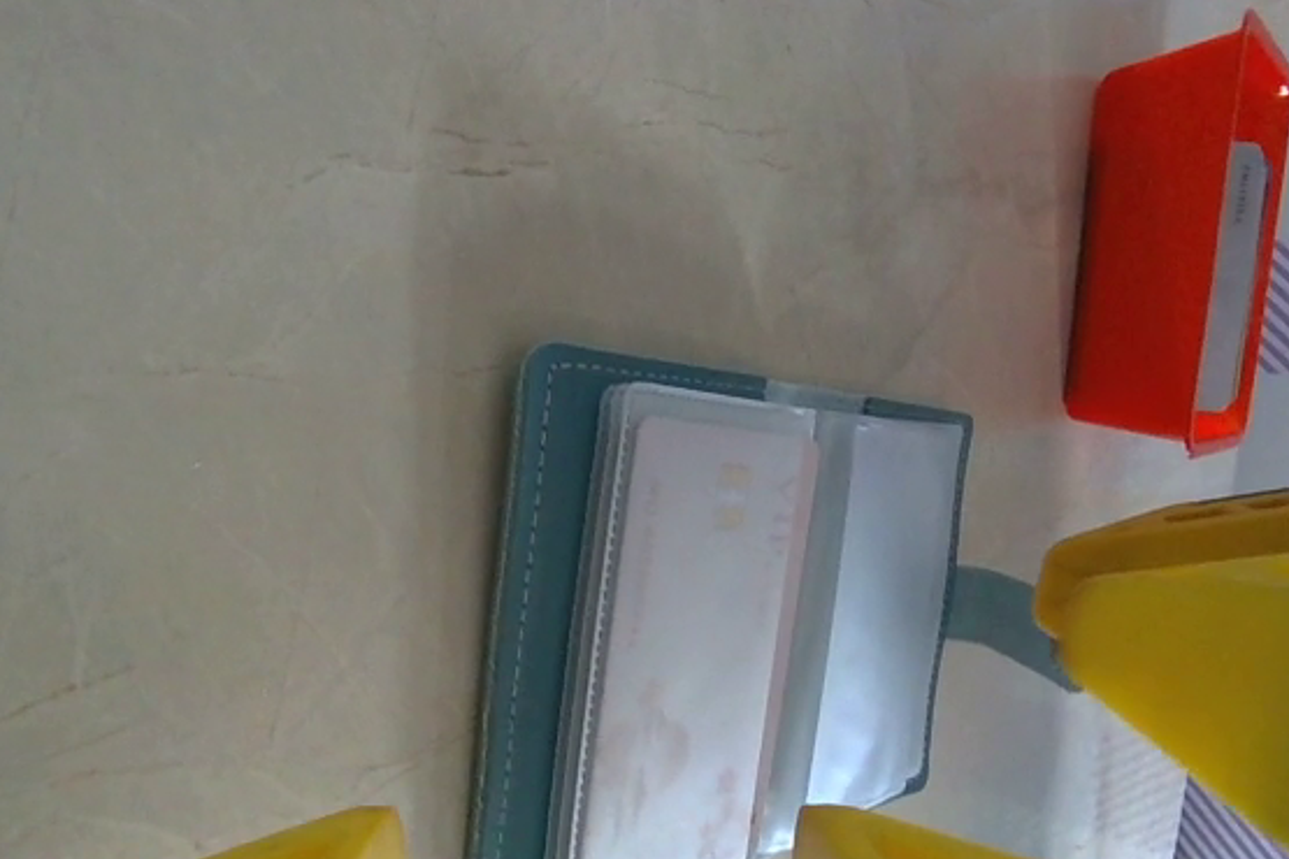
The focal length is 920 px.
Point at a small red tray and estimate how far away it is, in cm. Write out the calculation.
Position in the image: (1174, 112)
Endpoints: (1153, 432), (1201, 43)
Size in the image = √((1201 - 1153)² + (432 - 43)²) = 392 px
Actual size ≈ 11.6 cm
Distance = focal length · actual size / size in the image = 920 · 11.6 / 392 = 27.2 cm
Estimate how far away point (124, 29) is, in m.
0.092
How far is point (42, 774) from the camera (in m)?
0.096
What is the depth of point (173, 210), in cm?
9.8
